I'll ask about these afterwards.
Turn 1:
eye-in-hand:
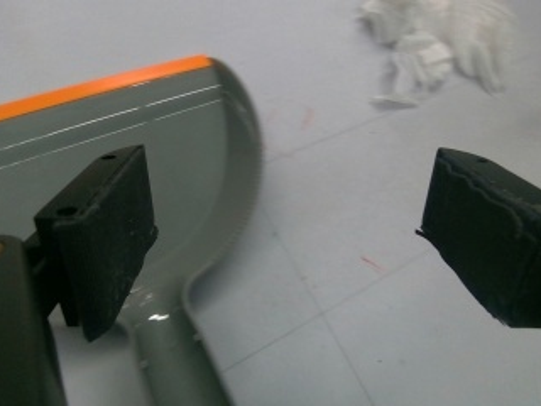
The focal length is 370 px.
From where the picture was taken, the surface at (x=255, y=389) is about 17 centimeters away.
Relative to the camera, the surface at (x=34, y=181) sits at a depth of 20 centimeters.
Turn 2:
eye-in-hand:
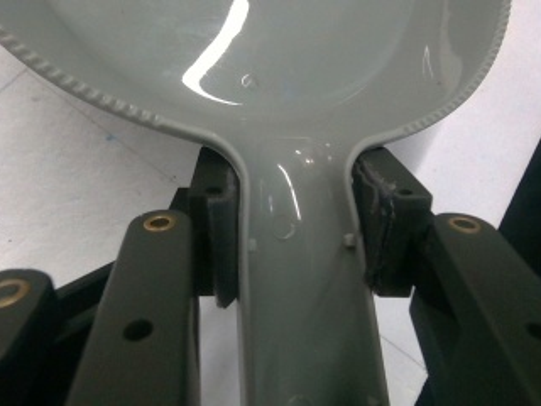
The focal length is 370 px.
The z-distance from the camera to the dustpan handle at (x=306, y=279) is 9 centimeters.
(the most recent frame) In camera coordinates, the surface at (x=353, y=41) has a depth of 13 centimeters.
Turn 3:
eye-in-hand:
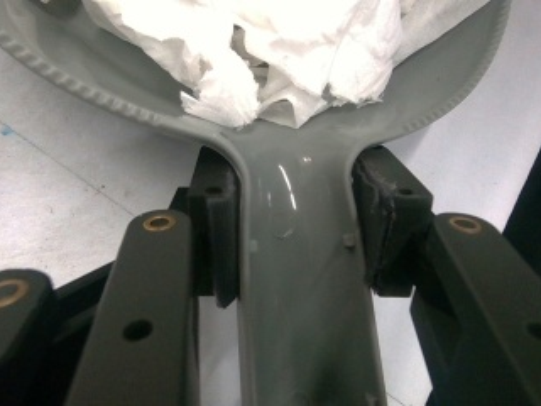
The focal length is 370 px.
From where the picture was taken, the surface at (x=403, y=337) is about 13 centimeters away.
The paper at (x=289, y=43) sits 10 centimeters from the camera.
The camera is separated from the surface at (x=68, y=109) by 11 centimeters.
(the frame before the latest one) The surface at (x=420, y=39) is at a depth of 14 centimeters.
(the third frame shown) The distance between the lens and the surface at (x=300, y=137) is 10 centimeters.
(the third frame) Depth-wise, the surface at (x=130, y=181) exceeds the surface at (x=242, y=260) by 2 centimeters.
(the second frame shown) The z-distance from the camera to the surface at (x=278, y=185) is 10 centimeters.
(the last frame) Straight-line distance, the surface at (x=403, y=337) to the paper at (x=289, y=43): 10 centimeters.
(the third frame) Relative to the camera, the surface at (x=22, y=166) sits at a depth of 10 centimeters.
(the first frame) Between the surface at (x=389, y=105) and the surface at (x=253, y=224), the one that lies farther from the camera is the surface at (x=389, y=105).
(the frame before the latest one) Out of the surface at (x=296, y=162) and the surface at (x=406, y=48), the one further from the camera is the surface at (x=406, y=48).
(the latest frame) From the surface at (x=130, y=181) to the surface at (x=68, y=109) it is 3 centimeters.
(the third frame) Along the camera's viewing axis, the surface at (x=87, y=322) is 7 centimeters out.
